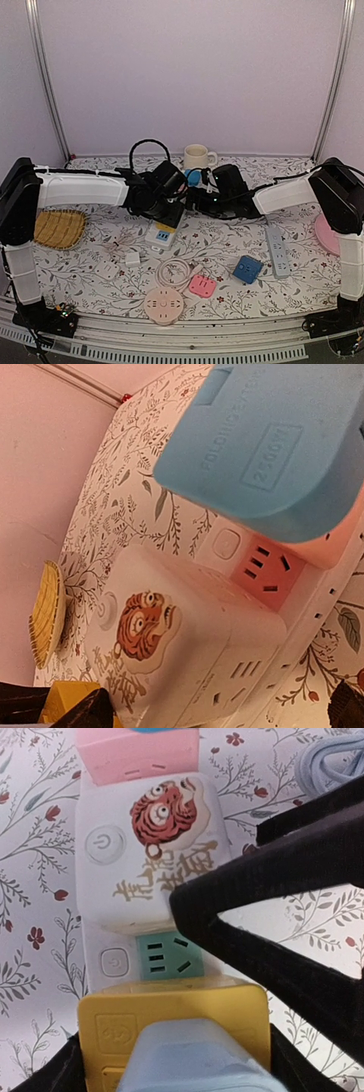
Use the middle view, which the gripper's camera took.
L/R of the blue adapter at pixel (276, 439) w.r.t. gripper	right
